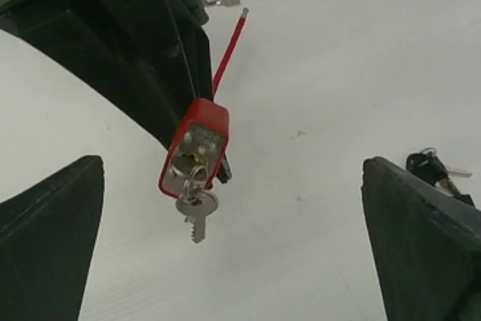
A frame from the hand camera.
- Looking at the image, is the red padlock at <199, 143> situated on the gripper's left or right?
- Left.
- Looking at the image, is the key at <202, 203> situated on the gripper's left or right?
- Left.
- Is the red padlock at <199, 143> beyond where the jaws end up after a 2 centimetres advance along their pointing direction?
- Yes.
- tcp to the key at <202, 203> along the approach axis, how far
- Roughly 15 millimetres.
